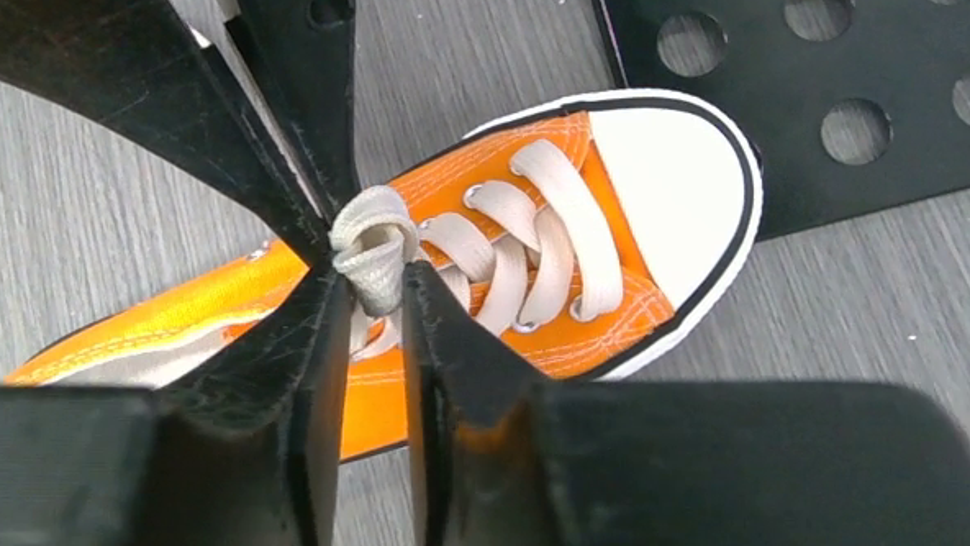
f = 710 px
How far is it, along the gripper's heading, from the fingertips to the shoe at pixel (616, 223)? Approx. 40 millimeters.
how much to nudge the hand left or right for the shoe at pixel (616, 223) Right 68 millimeters.
